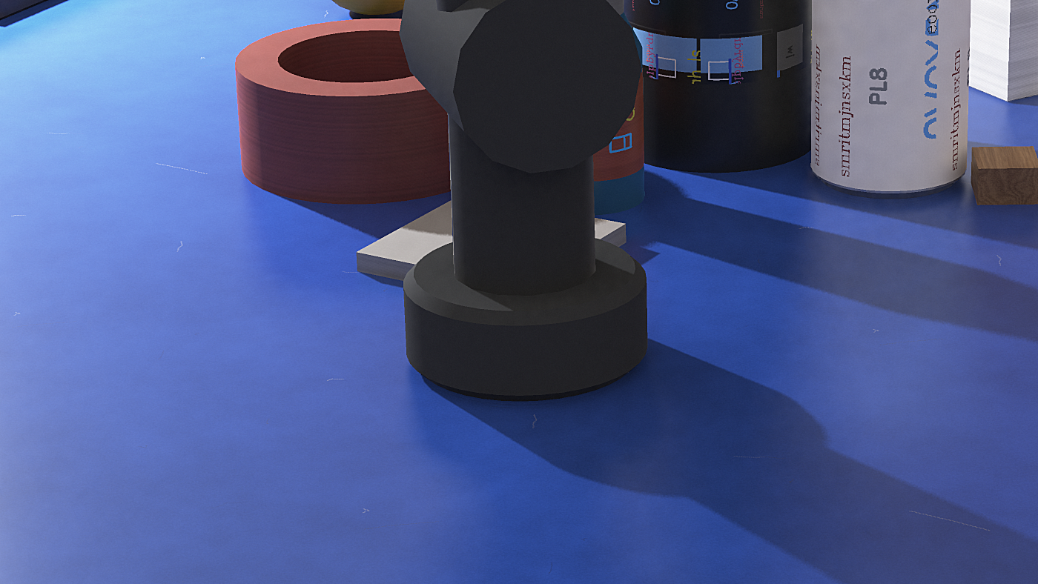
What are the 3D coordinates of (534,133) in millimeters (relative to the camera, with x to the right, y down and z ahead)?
(5, -55, 1076)

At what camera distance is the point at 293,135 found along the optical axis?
1.304 meters

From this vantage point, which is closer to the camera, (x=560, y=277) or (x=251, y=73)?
(x=560, y=277)

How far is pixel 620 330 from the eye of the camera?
1.113 metres

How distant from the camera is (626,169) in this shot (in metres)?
1.285

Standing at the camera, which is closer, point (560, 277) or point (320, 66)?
point (560, 277)

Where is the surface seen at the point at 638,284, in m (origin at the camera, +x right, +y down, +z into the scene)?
(0.044, -0.003, 1.124)

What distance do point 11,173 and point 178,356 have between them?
0.234 m

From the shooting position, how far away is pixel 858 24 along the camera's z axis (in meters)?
1.266

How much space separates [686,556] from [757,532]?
29 mm

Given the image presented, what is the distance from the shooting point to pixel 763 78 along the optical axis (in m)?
1.319

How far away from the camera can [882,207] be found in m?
1.286

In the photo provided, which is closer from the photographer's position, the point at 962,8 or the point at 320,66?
the point at 962,8

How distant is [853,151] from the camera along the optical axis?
128.8cm

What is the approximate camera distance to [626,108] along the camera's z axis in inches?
42.64

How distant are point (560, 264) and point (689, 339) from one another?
0.246ft

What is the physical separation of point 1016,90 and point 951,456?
0.391m
